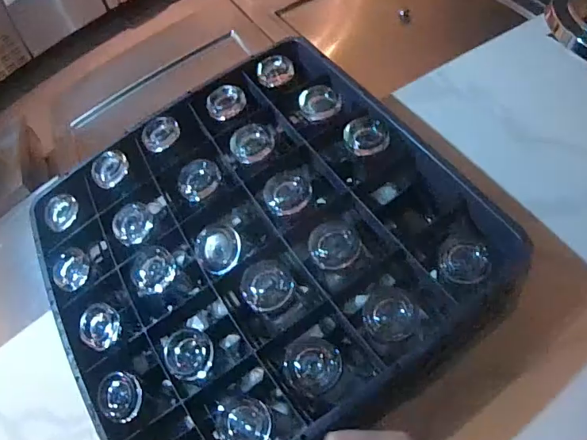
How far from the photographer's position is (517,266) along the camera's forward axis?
50.8cm

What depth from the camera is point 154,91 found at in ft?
3.727

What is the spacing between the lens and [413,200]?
25.33 inches

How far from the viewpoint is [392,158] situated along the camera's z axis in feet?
2.101

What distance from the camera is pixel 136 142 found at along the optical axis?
2.177 feet
